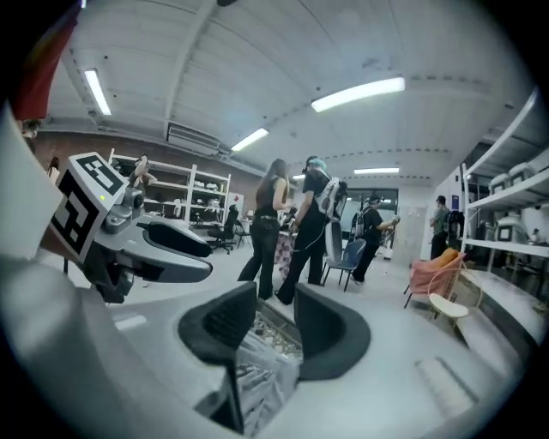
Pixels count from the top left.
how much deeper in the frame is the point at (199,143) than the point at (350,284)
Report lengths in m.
0.78 m
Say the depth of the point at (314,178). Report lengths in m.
1.24 m
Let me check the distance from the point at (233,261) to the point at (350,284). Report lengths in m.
2.35 m
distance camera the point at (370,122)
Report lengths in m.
1.75 m
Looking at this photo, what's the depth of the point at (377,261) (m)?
3.33 m
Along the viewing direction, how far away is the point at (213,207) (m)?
3.33 m
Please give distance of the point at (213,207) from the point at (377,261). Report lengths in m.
5.23 m
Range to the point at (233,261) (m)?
2.62 m
